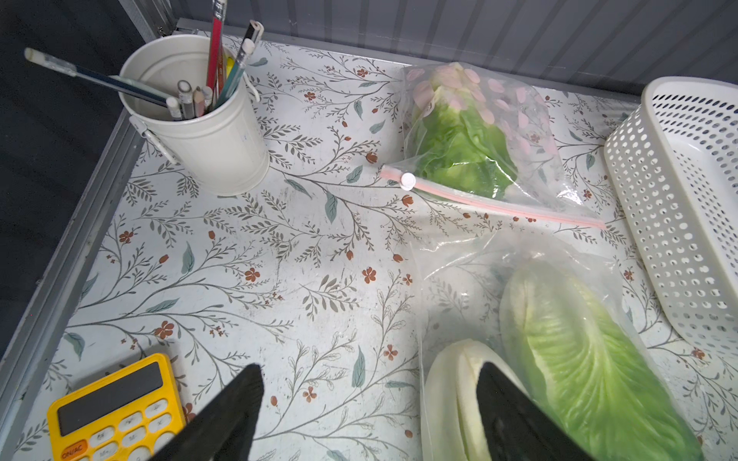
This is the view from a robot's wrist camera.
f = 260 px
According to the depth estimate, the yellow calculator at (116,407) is 20.8 centimetres from the camera.
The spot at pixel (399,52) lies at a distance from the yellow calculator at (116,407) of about 54.9 centimetres.
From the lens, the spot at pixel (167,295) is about 26.1 centimetres away.
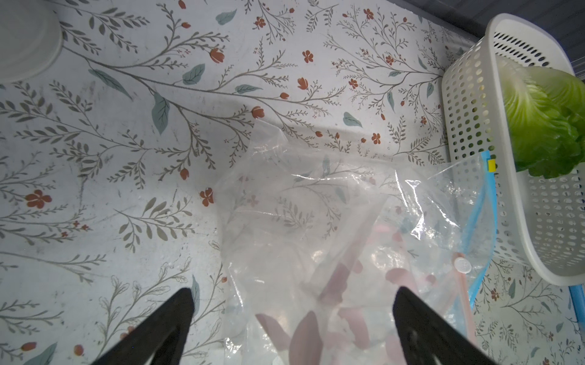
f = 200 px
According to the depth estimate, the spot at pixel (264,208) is 22.7 centimetres from the camera.
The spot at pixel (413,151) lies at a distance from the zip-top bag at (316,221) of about 19.4 centimetres.
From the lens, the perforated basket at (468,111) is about 30.2 centimetres away.
